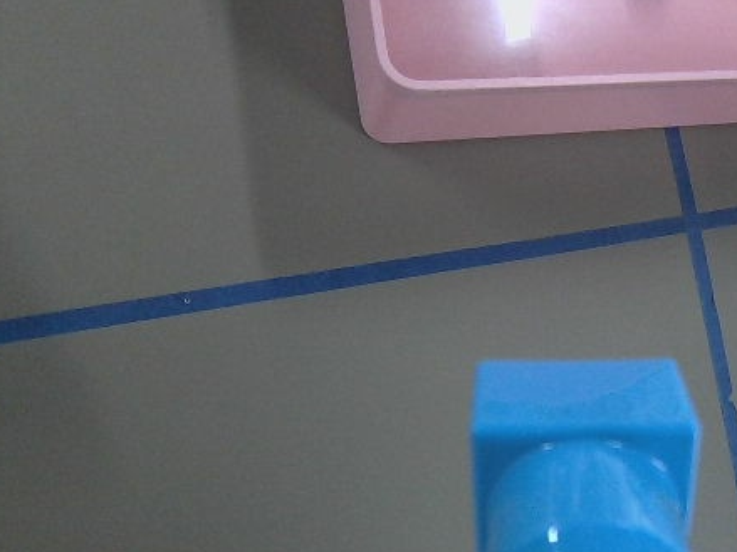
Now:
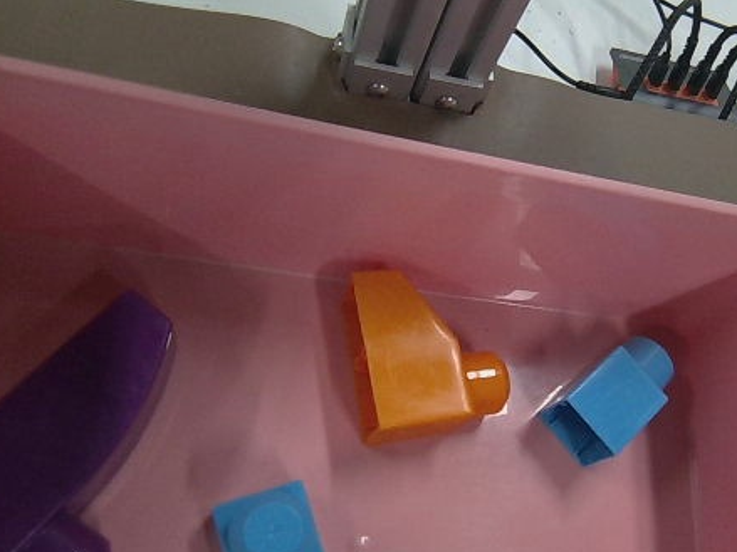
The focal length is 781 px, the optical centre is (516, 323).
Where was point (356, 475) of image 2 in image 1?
out of view
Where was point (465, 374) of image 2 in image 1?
out of view
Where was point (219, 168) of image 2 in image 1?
out of view
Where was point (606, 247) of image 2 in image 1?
out of view
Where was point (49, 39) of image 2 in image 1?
out of view
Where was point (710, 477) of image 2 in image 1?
out of view
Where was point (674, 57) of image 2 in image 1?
out of view
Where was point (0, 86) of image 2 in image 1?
out of view
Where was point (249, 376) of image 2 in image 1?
out of view
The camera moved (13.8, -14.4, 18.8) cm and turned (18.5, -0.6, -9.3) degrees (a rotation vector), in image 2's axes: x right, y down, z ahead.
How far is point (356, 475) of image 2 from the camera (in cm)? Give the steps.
Same point in image 1: out of view, so can't triangulate
Estimated depth: about 30.7 cm
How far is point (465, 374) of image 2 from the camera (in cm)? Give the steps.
Same point in image 1: out of view, so can't triangulate
Estimated depth: about 30.5 cm
